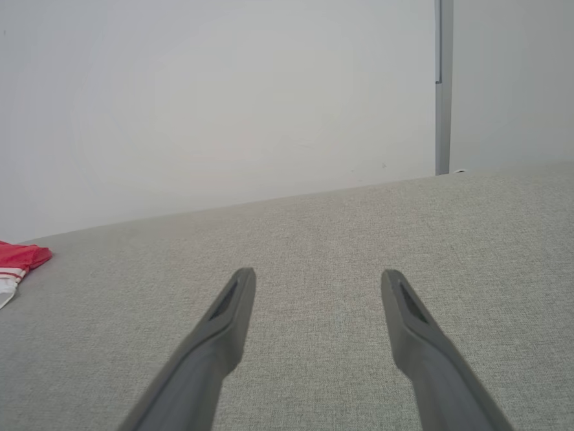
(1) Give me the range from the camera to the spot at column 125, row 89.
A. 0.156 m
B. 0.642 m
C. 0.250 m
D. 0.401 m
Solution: B. 0.642 m
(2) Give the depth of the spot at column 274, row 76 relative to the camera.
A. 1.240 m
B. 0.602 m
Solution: B. 0.602 m
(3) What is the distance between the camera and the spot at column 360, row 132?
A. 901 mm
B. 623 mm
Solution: B. 623 mm
